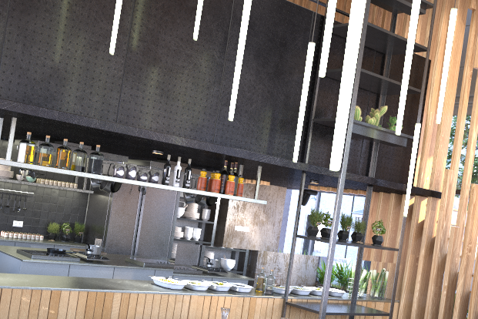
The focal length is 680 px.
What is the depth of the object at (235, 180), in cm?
742.2
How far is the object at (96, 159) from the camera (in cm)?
634.6
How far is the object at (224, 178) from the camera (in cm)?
737.1
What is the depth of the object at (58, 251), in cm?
839.9
